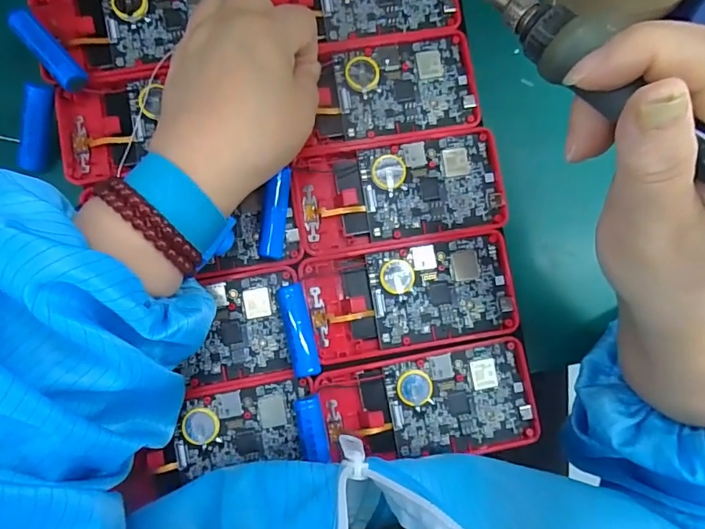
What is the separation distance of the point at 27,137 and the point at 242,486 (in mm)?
234

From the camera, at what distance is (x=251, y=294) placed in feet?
0.908

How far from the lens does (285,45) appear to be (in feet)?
0.773

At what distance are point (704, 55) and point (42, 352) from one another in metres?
0.250

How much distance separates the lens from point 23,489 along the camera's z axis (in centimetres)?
17.5

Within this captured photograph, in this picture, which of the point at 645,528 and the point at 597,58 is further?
the point at 645,528

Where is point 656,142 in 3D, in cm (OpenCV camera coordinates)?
(9.2, -3.7, 14.7)

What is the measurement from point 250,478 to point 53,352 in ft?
0.320

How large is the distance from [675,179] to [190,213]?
18.1cm

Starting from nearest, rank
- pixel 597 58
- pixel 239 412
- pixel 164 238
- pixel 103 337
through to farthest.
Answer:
pixel 597 58 < pixel 103 337 < pixel 164 238 < pixel 239 412

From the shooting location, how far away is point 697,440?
223 millimetres

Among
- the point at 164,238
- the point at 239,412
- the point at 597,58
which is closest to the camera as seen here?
the point at 597,58

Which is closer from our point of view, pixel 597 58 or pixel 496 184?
pixel 597 58

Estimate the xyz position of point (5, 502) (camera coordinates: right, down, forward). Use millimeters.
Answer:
(-127, 88, 171)

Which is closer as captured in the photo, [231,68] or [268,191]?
[231,68]

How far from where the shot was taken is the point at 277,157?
9.23 inches

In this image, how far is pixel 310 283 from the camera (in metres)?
0.283

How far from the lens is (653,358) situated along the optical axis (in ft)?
0.743

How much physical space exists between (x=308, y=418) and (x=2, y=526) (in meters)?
0.136

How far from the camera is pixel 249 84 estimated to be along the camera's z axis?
0.216m

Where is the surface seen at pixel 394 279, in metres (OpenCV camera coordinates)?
(0.025, 0.009, 0.280)

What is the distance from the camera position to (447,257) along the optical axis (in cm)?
28.5

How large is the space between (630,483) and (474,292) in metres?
0.140
